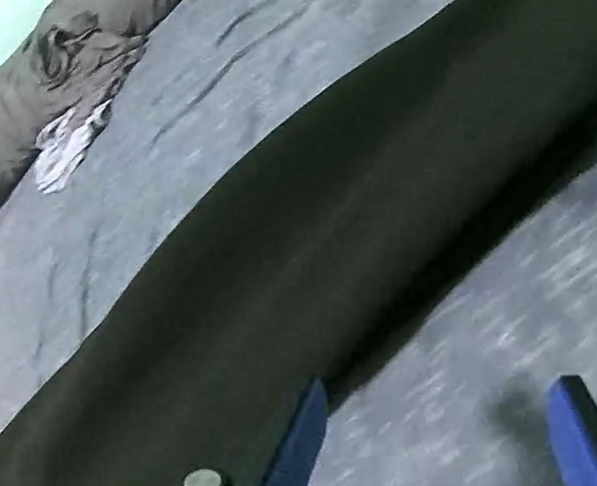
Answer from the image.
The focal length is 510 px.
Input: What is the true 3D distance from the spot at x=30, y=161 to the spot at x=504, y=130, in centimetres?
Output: 92.7 centimetres
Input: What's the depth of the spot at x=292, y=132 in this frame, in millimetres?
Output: 253 millimetres
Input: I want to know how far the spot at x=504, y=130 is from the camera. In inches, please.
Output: 6.8 inches
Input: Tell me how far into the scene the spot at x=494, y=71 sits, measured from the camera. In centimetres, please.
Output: 19.1 centimetres
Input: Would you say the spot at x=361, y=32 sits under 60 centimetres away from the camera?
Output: yes
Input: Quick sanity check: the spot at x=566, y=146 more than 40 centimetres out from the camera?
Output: no
